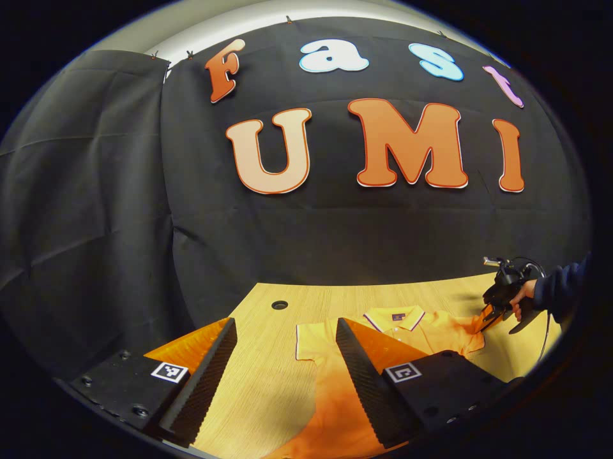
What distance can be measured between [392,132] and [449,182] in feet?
0.833

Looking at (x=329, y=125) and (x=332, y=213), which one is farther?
(x=332, y=213)

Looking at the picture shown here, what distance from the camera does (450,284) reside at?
613mm

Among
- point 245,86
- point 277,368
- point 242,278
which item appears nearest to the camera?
point 277,368

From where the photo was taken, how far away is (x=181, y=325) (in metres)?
0.683

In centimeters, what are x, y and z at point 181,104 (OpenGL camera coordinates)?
(-50.6, 60.8, -58.2)

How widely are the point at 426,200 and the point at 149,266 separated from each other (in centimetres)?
102.0

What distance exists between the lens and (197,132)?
0.615m

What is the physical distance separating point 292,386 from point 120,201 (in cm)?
83.4

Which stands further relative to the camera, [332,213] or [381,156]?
[332,213]

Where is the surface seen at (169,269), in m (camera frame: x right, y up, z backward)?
(-0.555, -0.188, -0.683)

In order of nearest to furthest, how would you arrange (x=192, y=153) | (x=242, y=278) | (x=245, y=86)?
(x=245, y=86) → (x=192, y=153) → (x=242, y=278)

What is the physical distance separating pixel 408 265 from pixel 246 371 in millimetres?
654

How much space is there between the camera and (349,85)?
487 mm

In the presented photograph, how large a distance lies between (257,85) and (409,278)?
0.982 metres

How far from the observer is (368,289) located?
693 mm

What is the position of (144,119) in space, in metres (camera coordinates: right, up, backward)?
(-0.664, 0.545, -0.533)

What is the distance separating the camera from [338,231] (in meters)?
0.686

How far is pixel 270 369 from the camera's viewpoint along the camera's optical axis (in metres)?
0.377

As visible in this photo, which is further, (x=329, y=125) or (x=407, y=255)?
(x=407, y=255)

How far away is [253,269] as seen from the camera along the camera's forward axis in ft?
2.618

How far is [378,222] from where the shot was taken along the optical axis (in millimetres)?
650

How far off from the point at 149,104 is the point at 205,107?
0.327 m
